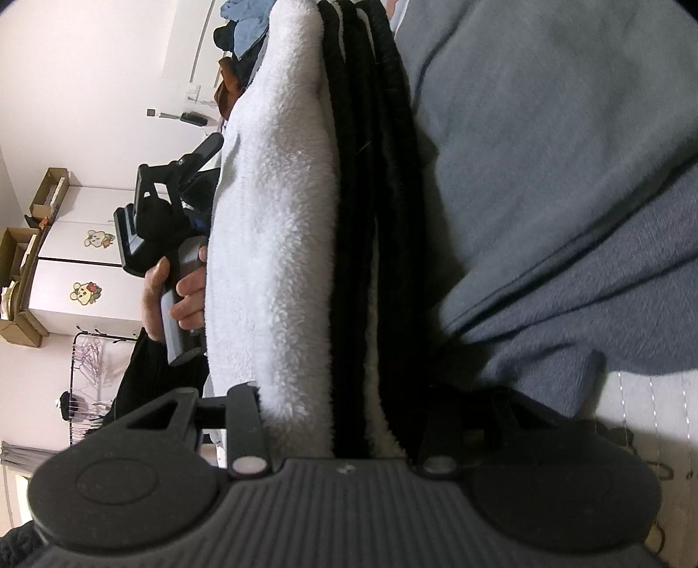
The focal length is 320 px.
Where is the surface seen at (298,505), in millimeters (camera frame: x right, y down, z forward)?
(-8, 36, 47)

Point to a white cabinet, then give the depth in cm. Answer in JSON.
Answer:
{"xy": [78, 271], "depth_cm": 165.9}

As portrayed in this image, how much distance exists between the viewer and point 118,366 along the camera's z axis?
6.391 ft

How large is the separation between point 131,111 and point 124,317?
1.427m

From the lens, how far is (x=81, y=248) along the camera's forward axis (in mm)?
1717

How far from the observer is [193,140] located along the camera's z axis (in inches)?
78.22

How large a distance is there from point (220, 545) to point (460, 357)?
92mm

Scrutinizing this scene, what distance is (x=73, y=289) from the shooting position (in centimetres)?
160.4

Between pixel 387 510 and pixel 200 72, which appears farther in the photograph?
pixel 200 72

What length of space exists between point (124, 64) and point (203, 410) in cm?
227.2

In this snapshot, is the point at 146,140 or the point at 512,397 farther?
the point at 146,140

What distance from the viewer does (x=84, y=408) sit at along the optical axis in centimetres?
162.3

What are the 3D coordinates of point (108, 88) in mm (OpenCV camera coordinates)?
(-1551, -1336, 1352)

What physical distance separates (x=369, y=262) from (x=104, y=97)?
96.51 inches

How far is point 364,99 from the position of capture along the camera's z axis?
12.3 centimetres

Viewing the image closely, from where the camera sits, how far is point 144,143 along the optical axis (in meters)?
1.884

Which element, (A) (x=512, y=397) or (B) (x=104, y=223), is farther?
(B) (x=104, y=223)

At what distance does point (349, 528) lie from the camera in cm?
4.2
